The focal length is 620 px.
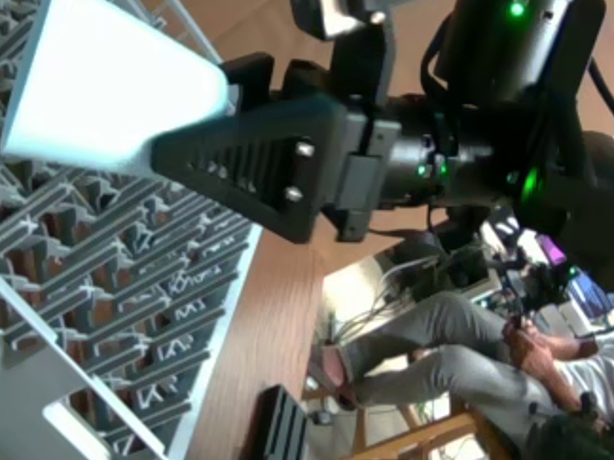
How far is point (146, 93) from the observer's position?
0.786 feet

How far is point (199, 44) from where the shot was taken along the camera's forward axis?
28.28 inches

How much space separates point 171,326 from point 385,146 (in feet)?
1.07

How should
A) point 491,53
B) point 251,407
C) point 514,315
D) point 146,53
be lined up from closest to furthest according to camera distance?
1. point 146,53
2. point 491,53
3. point 251,407
4. point 514,315

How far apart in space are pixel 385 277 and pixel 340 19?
2.84 meters

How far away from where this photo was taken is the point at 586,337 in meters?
2.19

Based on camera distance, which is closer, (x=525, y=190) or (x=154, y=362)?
(x=525, y=190)

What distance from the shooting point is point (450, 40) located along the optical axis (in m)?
0.32

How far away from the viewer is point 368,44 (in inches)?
11.03

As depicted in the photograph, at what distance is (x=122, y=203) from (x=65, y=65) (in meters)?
0.32

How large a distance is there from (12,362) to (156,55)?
19.9 centimetres

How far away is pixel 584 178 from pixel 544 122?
0.04m

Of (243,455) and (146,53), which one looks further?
(243,455)

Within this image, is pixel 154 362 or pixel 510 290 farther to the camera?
pixel 510 290

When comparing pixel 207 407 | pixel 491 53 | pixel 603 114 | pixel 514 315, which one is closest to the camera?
pixel 491 53

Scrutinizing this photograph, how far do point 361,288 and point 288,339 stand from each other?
2.13m

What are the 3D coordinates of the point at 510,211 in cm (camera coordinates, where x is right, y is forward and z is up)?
(11.2, 35.3, 1.1)

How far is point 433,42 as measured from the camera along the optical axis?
1.097ft

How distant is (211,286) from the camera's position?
0.57 meters

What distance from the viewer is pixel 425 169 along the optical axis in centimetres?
31.5

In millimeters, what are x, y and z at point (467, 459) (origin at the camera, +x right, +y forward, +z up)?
(472, 1871, -682)

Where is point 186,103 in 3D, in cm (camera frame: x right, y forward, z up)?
(-5.0, 25.2, 5.3)

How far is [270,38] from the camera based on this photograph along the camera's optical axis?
86.1 cm
